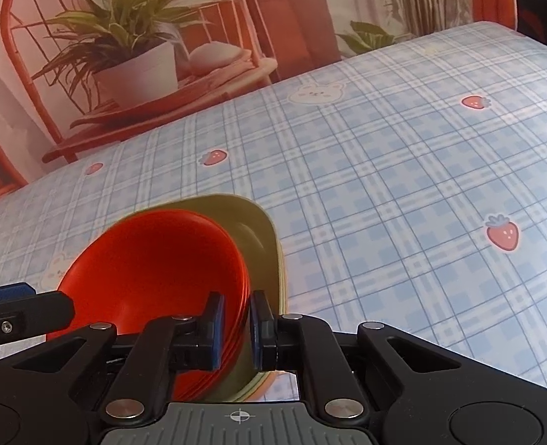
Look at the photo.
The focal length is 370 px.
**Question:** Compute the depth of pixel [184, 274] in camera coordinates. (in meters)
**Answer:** Close to 0.184 m.

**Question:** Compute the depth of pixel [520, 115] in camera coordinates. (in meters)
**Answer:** Close to 0.285 m.

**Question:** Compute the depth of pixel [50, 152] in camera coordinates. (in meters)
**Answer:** Close to 0.612 m.

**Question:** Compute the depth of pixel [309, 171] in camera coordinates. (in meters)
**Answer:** Close to 0.316 m.

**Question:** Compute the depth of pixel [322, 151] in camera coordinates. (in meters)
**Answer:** Close to 0.329 m.

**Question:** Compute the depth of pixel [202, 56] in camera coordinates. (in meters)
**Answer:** Close to 0.553 m.

